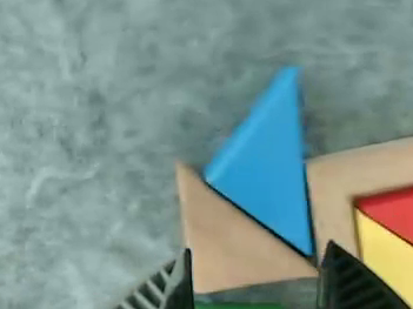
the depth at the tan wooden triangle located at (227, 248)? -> Approximately 5.5 in.
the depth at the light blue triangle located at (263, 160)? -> Approximately 5.1 in.
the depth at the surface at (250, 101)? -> Approximately 5.2 in.
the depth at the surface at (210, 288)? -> Approximately 5.6 in.
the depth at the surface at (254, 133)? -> Approximately 5.1 in.
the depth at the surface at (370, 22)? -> Approximately 5.1 in.
